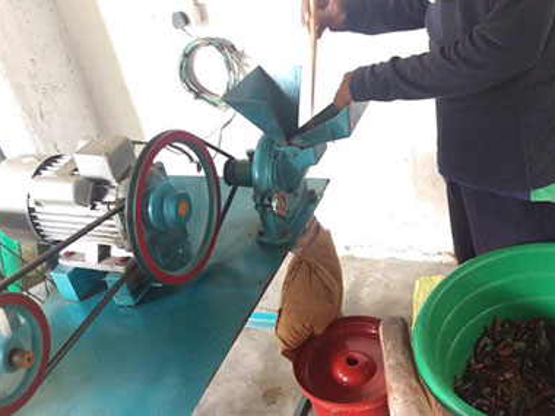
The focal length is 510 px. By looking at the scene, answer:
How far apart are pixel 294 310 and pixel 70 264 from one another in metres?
0.68

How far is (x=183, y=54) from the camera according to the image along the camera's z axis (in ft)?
7.04

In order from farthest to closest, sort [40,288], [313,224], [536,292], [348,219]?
1. [348,219]
2. [40,288]
3. [313,224]
4. [536,292]

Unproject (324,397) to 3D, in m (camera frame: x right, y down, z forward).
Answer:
(0.14, 0.57, 1.52)

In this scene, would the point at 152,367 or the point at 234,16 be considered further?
the point at 234,16

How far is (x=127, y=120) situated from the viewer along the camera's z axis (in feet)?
8.30

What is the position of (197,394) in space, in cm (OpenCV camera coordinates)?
(-16, 38, 104)

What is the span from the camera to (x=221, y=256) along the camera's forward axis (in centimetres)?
140

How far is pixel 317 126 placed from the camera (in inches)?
51.7

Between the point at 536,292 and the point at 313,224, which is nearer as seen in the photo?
the point at 536,292

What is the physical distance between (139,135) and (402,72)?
170 centimetres

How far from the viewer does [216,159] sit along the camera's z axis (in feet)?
8.20

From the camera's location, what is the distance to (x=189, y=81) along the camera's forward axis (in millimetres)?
2204

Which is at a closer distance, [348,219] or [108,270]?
[108,270]

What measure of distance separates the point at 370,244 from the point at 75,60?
164 cm

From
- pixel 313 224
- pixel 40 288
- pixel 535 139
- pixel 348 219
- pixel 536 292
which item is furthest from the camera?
pixel 348 219

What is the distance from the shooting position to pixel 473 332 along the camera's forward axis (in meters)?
0.96

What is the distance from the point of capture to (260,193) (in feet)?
4.36

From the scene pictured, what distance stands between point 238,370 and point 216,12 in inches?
57.6

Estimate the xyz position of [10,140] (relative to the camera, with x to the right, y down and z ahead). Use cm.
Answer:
(-112, -28, 223)

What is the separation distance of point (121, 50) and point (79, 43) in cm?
20

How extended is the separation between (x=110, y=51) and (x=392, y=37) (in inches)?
49.3

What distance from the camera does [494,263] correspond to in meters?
0.93
